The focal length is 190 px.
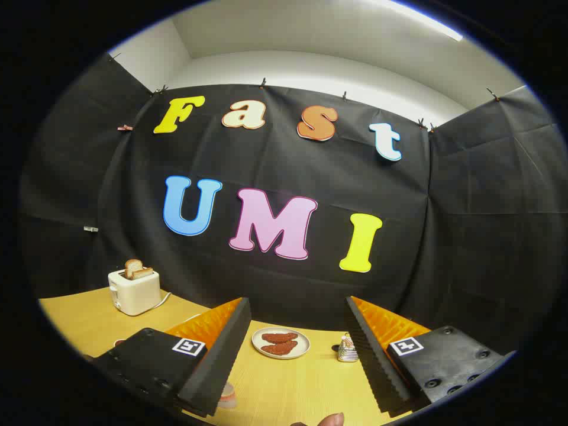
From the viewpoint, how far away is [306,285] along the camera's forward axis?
791 millimetres

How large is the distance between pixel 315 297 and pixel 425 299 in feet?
1.771

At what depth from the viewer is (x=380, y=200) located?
82.6 centimetres

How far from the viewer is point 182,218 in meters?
0.856

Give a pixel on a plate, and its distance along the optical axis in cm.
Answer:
[280, 343], 52.3 cm

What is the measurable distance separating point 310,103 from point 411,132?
62.7cm

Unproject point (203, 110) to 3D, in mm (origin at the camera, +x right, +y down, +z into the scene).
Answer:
(-493, -696, 924)

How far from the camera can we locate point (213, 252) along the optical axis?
828 millimetres

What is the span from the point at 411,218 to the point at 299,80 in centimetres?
117.2

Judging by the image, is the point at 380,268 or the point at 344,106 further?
the point at 344,106

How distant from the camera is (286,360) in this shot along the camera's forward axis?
1.431 ft

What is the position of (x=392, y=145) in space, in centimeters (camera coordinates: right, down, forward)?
(57.2, -42.5, 86.8)

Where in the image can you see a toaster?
(134,291)

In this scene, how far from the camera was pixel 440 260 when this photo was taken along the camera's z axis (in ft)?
2.159

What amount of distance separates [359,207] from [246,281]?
633 millimetres

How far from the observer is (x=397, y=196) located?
826 millimetres

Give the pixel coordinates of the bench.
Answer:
[284, 390]

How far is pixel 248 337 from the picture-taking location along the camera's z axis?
55.5cm

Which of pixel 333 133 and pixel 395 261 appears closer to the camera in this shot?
pixel 395 261

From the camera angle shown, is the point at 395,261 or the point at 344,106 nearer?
the point at 395,261
